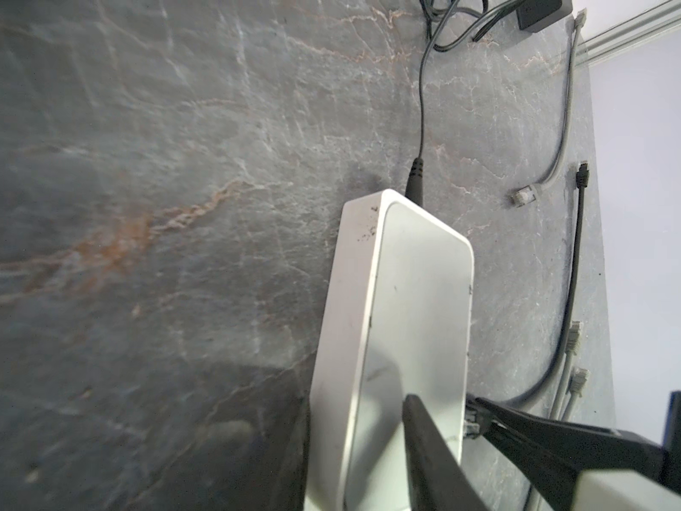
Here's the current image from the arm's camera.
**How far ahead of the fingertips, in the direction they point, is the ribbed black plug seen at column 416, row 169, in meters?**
0.075

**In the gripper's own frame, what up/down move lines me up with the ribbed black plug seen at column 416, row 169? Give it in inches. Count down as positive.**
-2.3

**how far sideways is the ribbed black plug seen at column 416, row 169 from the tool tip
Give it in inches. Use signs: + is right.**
+1.3

